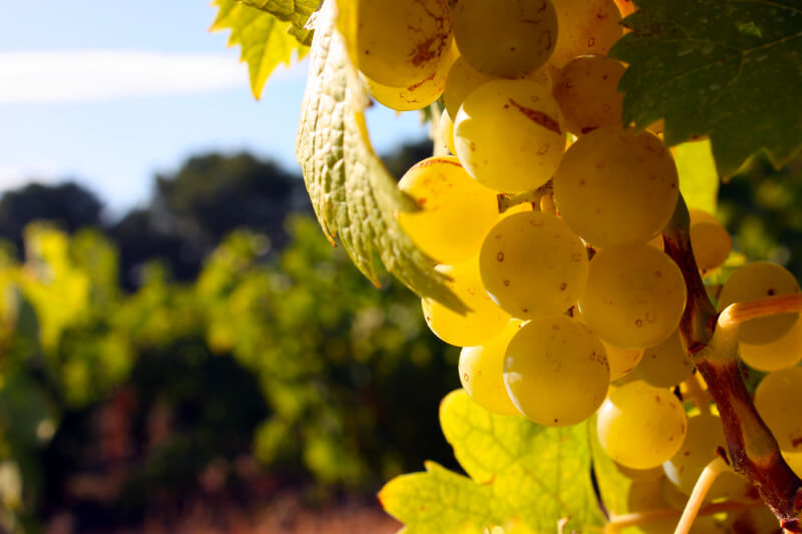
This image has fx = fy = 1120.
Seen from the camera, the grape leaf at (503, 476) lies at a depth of 18.6 cm.
